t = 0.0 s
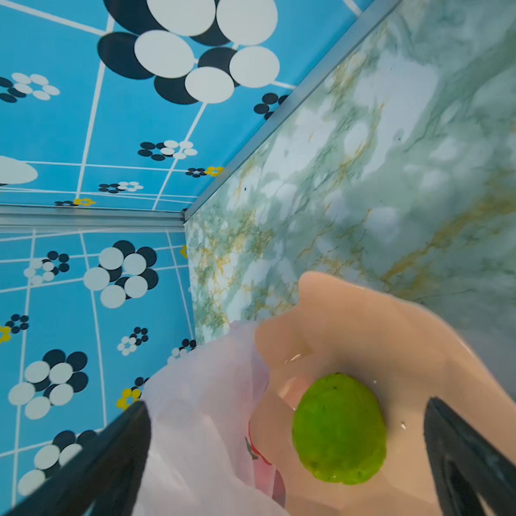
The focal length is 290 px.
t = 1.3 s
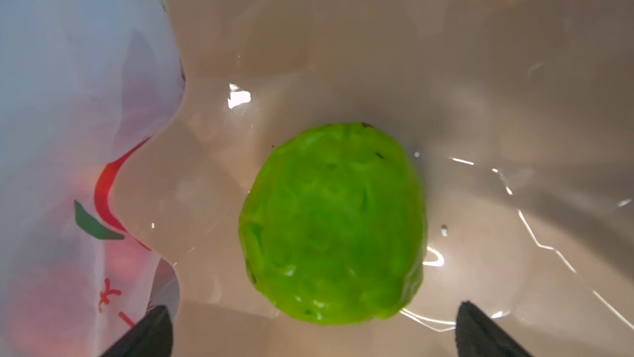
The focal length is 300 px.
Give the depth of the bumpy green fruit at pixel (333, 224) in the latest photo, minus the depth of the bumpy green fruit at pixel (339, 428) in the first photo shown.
-11.6 cm
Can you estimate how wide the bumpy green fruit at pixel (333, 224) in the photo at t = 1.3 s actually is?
~6.5 cm
